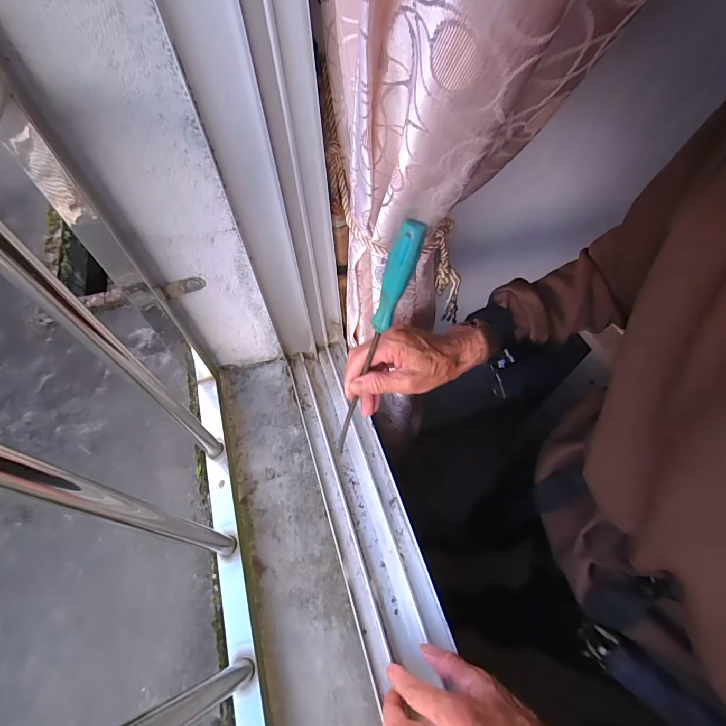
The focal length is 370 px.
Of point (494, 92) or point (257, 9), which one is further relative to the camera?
point (257, 9)

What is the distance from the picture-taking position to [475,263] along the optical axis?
0.70 metres

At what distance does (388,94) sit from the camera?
199 mm

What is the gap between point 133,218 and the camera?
0.33m

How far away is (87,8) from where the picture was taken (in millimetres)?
218

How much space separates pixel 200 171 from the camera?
1.029ft

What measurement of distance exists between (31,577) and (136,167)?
274.1 centimetres

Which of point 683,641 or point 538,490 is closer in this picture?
point 683,641

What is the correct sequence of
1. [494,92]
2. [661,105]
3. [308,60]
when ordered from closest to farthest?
[494,92], [308,60], [661,105]

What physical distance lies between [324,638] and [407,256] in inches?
15.32

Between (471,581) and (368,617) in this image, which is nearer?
(368,617)

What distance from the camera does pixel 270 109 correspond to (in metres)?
0.27

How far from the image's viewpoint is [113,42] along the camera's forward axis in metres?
0.23

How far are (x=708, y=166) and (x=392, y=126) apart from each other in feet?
0.65

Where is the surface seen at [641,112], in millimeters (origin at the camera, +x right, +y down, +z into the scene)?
(390, -351, 518)

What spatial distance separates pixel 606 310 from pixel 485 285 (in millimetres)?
356

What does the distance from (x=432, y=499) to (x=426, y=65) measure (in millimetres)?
1249

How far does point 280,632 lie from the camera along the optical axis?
0.39 meters

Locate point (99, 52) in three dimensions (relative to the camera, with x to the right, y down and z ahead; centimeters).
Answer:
(-16.8, -19.8, 23.5)

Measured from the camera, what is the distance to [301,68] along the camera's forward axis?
25.2 centimetres

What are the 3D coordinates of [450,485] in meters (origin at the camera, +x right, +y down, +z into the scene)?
(0.297, 0.416, 1.256)

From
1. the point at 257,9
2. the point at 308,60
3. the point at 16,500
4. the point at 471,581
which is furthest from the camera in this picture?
the point at 16,500

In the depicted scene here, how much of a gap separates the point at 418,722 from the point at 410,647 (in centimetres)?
5.8
